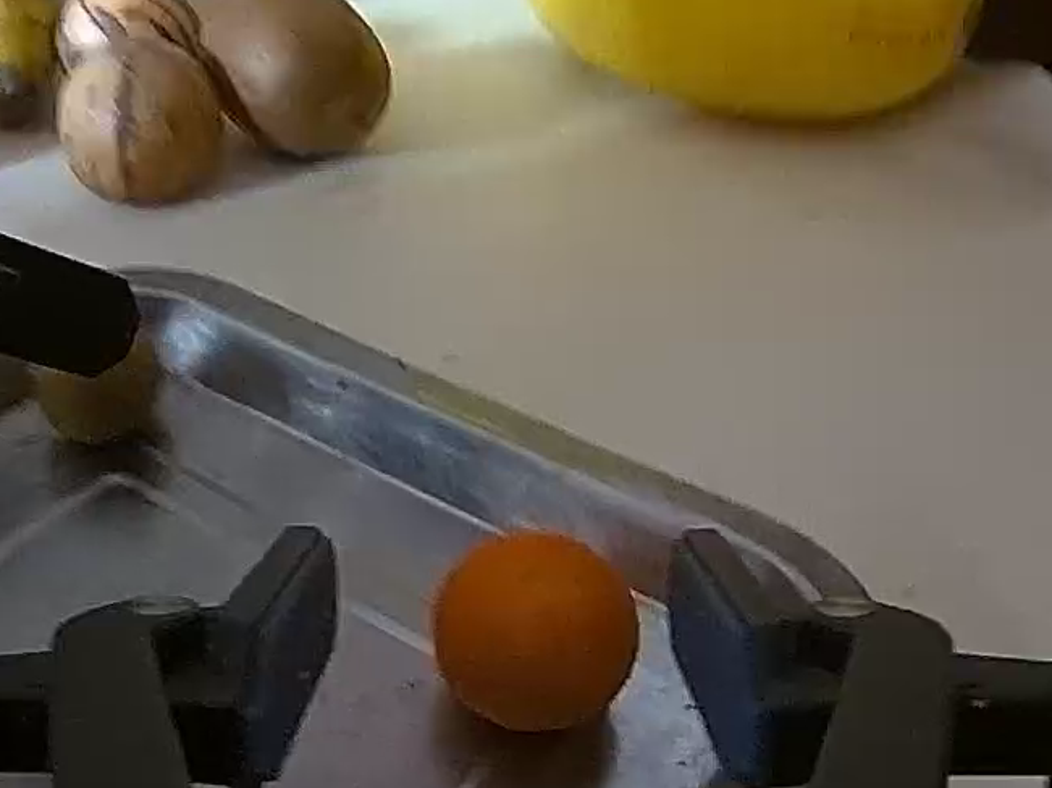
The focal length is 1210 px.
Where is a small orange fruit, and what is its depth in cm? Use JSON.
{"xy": [535, 625], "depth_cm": 17.7}
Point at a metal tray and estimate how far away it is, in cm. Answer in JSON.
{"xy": [327, 430], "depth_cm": 24.9}
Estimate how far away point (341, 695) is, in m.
0.192
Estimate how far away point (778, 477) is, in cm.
25.2
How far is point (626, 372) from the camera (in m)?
0.281
